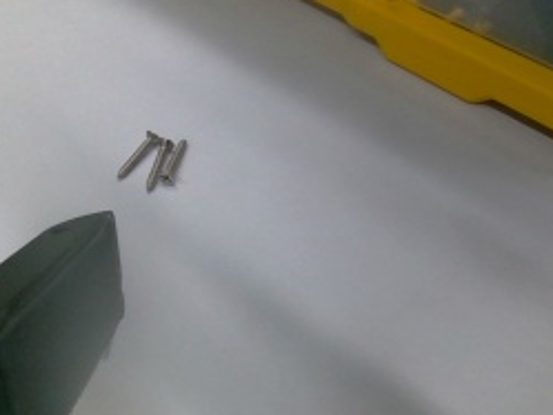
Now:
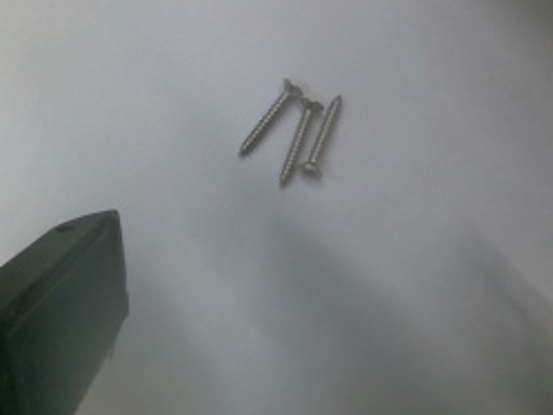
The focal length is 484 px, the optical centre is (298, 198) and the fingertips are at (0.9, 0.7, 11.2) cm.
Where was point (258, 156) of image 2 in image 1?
[131, 177]
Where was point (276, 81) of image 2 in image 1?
[141, 132]
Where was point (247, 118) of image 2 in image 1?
[122, 157]
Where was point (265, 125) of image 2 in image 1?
[134, 159]
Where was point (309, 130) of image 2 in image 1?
[165, 158]
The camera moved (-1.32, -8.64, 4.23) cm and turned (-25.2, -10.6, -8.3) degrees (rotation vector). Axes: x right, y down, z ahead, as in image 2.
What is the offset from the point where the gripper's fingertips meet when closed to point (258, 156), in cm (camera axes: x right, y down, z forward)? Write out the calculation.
Same point in image 1: (131, 177)
Lens distortion: small
With the camera's turn undone = (131, 177) rotated by (25.2, 10.6, 8.3) degrees = (233, -70)
Disparity in y = -70 - 156 = -226 px
Pixels from centre = -70 - 198 = -268 px
Depth = (focal length * move down - pixels from centre * move ahead) / disparity = (484 * (-8.64) - (-268) * 4.23) / (-226) = (-4181.76 - (-1133.64)) / (-226) = -3048.12 / (-226) = 13.5 cm
Right of the camera = (x - centre x) * depth / focal length = (258 - 298) * 13.5 / 484 = -1.1 cm
Down from the camera = (y - centre y) * depth / focal length = (156 - 198) * 13.5 / 484 = -1.2 cm
Offset = (right, down, depth) - fingertips = (-1.1, -1.2, 13.5) - (0.9, 0.7, 11.2) = (-2.0, -1.9, 2.3) cm
Between the fingers? no
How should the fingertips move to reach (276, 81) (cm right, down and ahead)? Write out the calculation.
Same point in image 1: (141, 132)
Lens distortion: small
With the camera's turn undone = (141, 132) rotated by (25.2, 10.6, 8.3) degrees = (246, -127)
Disparity in y = -127 - 81 = -208 px
Pixels from centre = -127 - 198 = -325 px
Depth = (focal length * move down - pixels from centre * move ahead) / disparity = (484 * (-8.64) - (-325) * 4.23) / (-208) = (-4181.76 - (-1374.75)) / (-208) = -2807.01 / (-208) = 13.5 cm
Right of the camera = (x - centre x) * depth / focal length = (276 - 298) * 13.5 / 484 = -0.6 cm
Down from the camera = (y - centre y) * depth / focal length = (81 - 198) * 13.5 / 484 = -3.3 cm
Offset = (right, down, depth) - fingertips = (-0.6, -3.3, 13.5) - (0.9, 0.7, 11.2) = (-1.5, -4.0, 2.3) cm
Between the fingers? no
